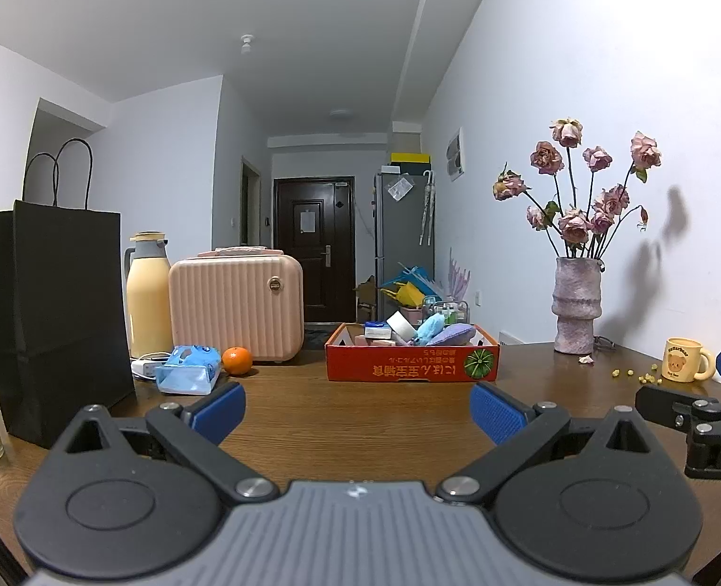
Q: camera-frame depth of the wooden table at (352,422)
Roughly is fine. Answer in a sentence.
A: The range from the camera to the wooden table at (352,422) is 49 cm.
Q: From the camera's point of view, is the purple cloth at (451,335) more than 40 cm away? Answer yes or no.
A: Yes
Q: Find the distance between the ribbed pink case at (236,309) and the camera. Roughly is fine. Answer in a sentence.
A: The distance from the camera to the ribbed pink case at (236,309) comes out to 74 cm.
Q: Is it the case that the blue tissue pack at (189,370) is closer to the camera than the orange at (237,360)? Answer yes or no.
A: Yes
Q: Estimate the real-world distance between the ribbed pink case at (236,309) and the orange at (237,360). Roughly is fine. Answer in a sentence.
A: The distance of the ribbed pink case at (236,309) from the orange at (237,360) is about 12 cm.
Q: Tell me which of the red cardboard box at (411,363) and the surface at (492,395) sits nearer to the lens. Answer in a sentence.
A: The red cardboard box at (411,363) and the surface at (492,395) differ in depth, and the closer of them is the surface at (492,395).
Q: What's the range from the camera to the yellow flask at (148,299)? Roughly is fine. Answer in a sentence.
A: The yellow flask at (148,299) is at a depth of 73 cm.
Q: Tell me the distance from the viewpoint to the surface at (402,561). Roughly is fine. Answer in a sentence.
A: In this image, the depth of the surface at (402,561) is roughly 4 cm.
